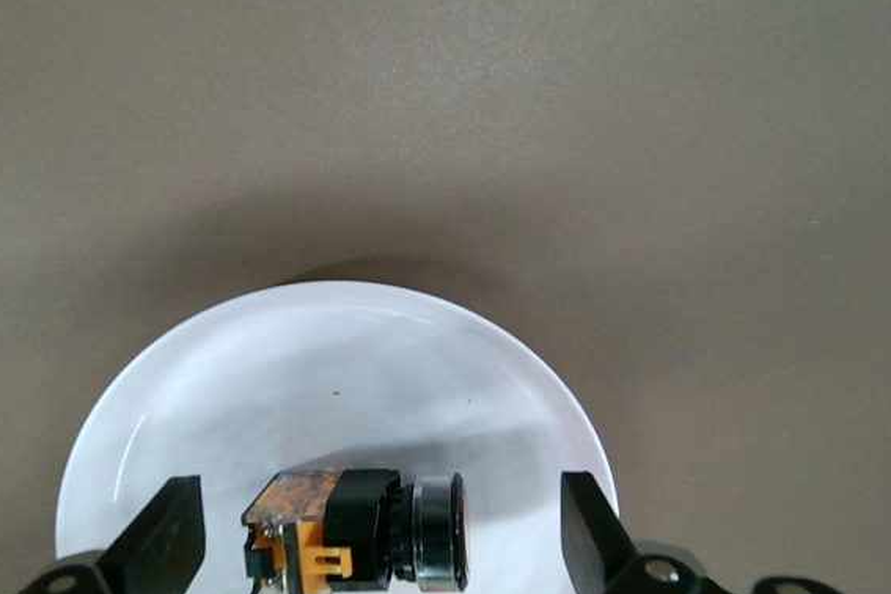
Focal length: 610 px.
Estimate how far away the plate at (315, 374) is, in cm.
19.9
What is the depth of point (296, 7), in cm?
19.0
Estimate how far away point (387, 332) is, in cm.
20.3
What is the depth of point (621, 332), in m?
0.212
